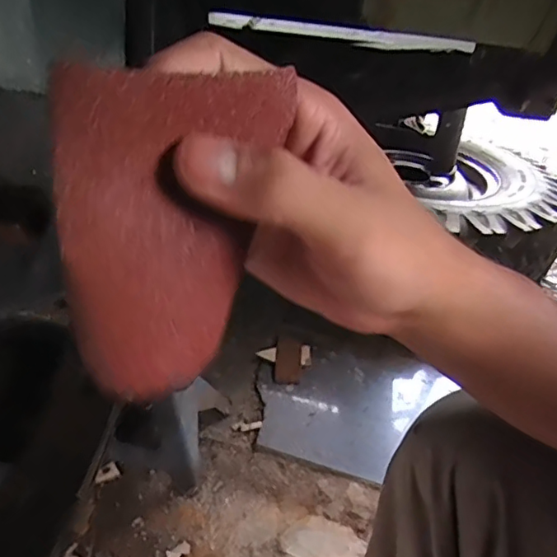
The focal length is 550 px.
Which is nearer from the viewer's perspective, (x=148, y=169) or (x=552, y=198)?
(x=148, y=169)

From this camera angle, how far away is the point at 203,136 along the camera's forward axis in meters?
0.147

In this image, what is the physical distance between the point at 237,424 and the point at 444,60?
0.624 metres

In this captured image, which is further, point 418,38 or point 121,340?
point 418,38

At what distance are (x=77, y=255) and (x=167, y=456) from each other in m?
0.733

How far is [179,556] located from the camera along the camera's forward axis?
72.5cm

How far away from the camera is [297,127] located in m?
0.172

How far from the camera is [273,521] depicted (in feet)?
2.535

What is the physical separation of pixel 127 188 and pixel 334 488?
2.527ft

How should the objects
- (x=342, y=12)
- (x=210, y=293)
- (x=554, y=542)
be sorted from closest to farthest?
(x=210, y=293), (x=554, y=542), (x=342, y=12)

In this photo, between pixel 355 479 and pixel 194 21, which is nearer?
pixel 194 21

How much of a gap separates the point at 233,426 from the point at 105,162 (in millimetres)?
816

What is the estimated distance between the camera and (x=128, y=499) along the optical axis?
0.782 metres

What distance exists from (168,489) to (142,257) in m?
0.730

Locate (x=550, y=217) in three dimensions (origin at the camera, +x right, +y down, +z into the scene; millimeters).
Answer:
(584, -132, 1174)

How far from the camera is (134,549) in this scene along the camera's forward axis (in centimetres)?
72.5

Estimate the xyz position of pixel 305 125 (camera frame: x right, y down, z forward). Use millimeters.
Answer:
(8, -48, 172)

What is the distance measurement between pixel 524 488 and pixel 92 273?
10.57 inches

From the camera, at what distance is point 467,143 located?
1.542 meters

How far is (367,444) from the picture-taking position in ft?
2.827

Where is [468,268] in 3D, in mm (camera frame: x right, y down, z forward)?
(74, -4, 214)

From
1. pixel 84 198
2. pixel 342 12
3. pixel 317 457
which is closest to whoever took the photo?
pixel 84 198

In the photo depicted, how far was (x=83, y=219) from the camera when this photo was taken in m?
0.135
